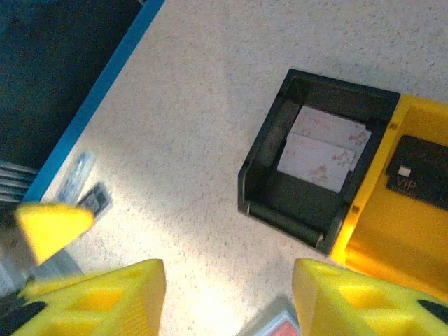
Query: Check whether the square black plastic bin at 259,165 lies right of the TCP. True or false?
Result: true
Query: The square black plastic bin at 259,165 is how far from the camera? Report lengths in m. A rough figure will do. Just the number.
Result: 0.33
